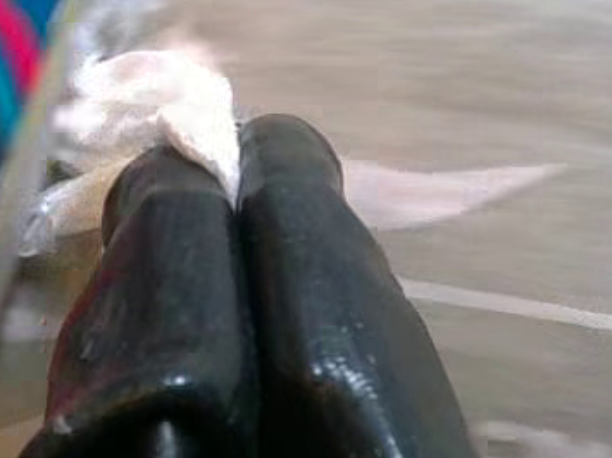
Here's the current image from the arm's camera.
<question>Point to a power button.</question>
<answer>I'd need a view that shows the power button, and this one doesn't.</answer>
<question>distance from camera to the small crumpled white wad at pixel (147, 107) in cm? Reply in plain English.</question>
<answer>The range from the camera to the small crumpled white wad at pixel (147, 107) is 11.6 cm.</answer>
